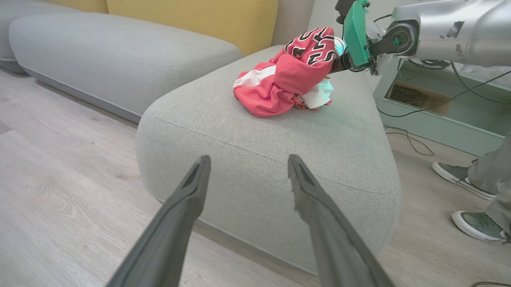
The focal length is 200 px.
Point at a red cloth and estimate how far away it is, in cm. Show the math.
Position in the image: (266, 92)
Opposite edges: (246, 107), (335, 50)
Size in the image = √((335 − 246)² + (107 − 50)²) = 106 px
Physical size ≈ 18.2 cm
Depth = focal length × physical size ÷ size in the image = 200 × 18.2 ÷ 106 = 34.3 cm
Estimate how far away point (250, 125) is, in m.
0.370
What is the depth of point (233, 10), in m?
0.993
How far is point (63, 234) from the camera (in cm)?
48.0
